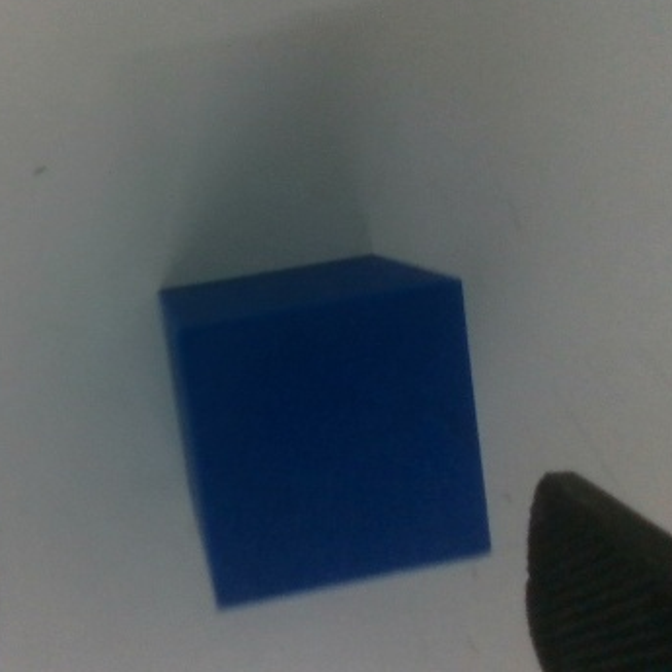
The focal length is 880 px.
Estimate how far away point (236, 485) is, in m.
0.148
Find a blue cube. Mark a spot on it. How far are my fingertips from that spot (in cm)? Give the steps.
Where the fingertips would meet: at (265, 537), depth ≈ 11.9 cm
Blue cube: at (326, 429), depth ≈ 14.8 cm
Ahead = object depth − fingertip depth = 14.8 − 11.9 = 2.9 cm
Right of the fingertips ≈ 1.1 cm
Down from the fingertips ≈ -1.1 cm
Distance = √(ahead² + right² + down²) = √(2.9² + 1.1² + (-1.1)²) = 3.3 cm
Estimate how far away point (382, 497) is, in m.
0.152
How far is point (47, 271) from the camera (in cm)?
18.8
